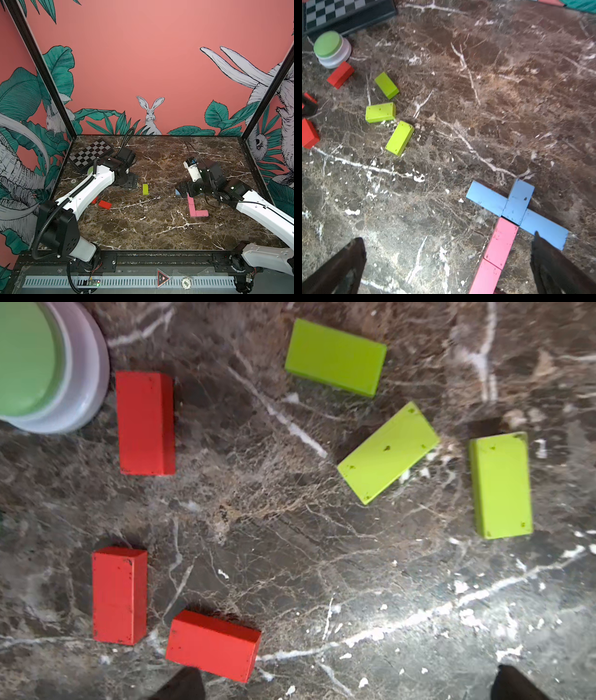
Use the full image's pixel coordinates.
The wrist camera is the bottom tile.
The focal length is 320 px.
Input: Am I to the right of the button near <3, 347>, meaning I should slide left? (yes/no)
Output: Yes.
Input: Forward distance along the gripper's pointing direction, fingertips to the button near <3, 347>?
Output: 0.14 m.
